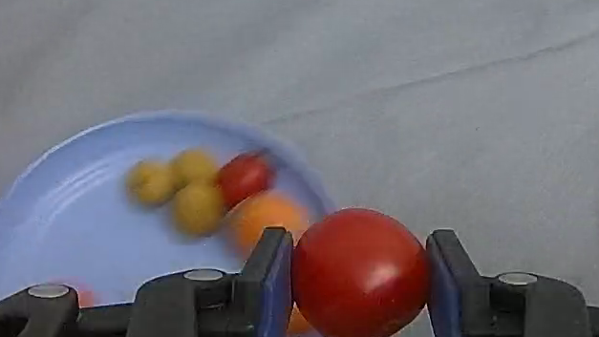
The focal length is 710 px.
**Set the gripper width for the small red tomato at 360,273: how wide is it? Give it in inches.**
1.0 inches

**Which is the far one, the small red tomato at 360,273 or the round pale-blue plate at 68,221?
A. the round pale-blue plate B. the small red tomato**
A

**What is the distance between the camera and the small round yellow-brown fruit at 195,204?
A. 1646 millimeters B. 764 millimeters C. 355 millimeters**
C

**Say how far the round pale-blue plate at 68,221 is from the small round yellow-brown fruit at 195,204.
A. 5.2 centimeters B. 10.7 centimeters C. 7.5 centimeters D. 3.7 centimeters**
C

